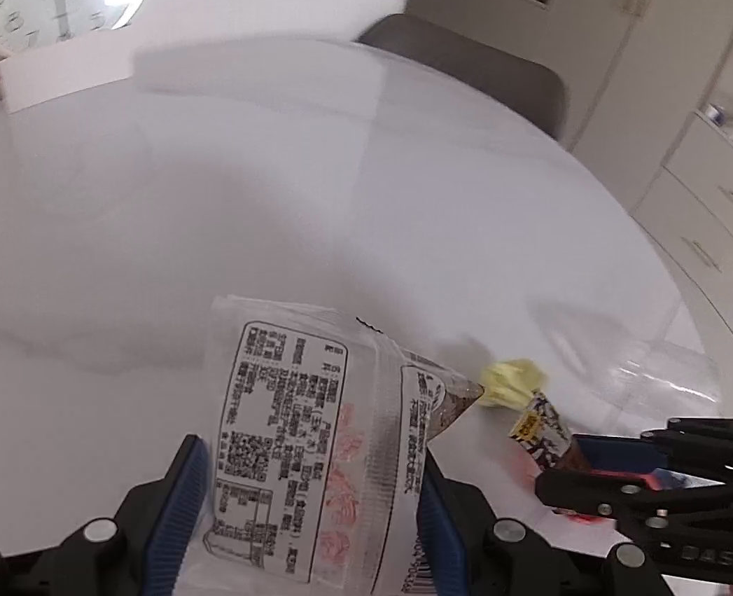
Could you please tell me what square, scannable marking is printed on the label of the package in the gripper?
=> A QR code
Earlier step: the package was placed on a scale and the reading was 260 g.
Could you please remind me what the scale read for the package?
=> 260 g
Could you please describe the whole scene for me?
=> A black gripper with blue pads holds a packaged item with a printed label over a white table with a curved edge. A crumpled yellow item and a clear plastic item lie on the table, and another black gripper reaches in from the right. A grey chair and pale cabinets are in the background.
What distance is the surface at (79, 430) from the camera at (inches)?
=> approximately 7.7 inches
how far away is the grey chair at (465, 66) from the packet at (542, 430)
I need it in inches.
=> approximately 33.8 inches
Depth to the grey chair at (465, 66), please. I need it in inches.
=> approximately 32.1 inches
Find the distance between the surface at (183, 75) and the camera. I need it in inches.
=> approximately 20.5 inches
